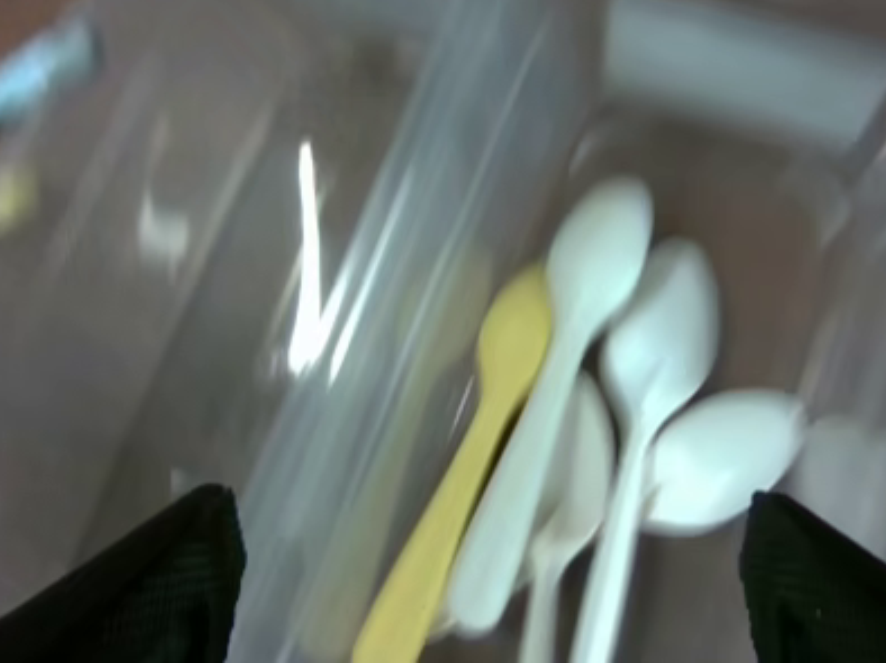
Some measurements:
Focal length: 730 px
Is the separation between the yellow spoon at <513, 335> and the tool tip below 0.06 meters? Answer in JSON.
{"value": false}
Robot, how far are your fingertips from the white spoon at <603, 234>, in meters? Answer in JSON.
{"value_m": 0.160}
